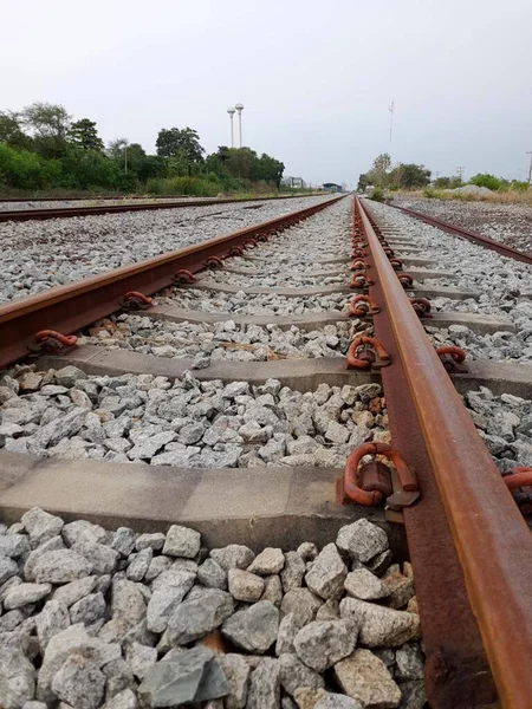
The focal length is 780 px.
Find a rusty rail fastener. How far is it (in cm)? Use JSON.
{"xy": [378, 480], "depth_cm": 88.3}
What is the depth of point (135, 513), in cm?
88.6
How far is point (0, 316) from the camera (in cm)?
94.3
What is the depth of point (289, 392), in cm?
93.2
